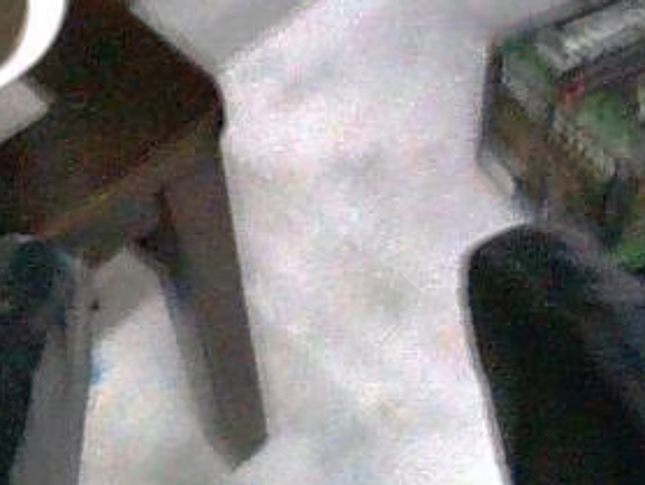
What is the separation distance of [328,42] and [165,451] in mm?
479

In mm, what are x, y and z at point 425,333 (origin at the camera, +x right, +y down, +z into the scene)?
(87, 78, 841)

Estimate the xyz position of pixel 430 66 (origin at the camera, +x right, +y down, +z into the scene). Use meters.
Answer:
(0.110, -0.184, 1.003)

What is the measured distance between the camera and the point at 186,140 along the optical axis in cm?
42.7

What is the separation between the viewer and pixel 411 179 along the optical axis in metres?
0.928

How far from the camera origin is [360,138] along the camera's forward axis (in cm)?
95.9

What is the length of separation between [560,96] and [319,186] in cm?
24.7

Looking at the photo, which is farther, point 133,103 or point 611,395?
point 133,103

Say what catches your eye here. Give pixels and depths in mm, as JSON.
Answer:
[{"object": "dark low table", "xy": [98, 124], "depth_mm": 412}]

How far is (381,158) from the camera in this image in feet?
3.095

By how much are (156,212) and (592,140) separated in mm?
439

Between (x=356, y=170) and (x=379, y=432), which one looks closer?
(x=379, y=432)

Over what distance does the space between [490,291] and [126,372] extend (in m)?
0.766

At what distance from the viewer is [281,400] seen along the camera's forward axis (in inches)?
31.92

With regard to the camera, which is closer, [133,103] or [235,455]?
[133,103]

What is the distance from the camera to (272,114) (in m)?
0.981

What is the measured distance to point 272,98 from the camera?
0.992 m

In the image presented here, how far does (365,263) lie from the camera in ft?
2.891
